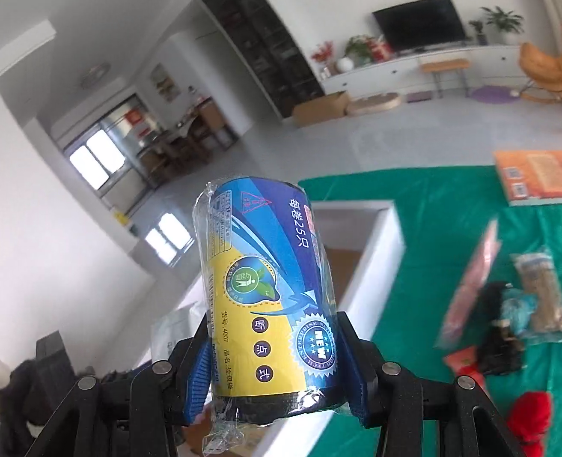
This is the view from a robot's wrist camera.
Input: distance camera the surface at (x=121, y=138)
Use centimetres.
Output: 438.2 centimetres.
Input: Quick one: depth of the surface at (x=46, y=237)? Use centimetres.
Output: 142.2 centimetres.
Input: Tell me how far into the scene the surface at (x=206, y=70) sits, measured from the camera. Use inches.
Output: 139.2 inches.
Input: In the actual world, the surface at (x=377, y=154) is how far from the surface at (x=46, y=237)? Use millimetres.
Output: 2538 millimetres.
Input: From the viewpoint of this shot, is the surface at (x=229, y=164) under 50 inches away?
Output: Nope.
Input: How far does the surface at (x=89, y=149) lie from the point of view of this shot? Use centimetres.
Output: 389.9 centimetres.
